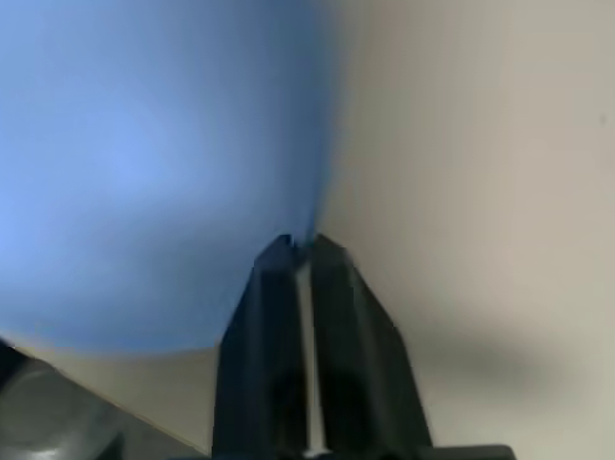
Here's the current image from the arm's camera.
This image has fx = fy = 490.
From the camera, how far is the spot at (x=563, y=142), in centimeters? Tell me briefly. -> I'd estimate 13.2 cm.
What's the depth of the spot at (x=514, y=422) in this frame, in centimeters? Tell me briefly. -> Approximately 14.9 cm.
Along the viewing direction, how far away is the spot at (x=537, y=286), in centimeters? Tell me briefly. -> Approximately 14.0 cm.
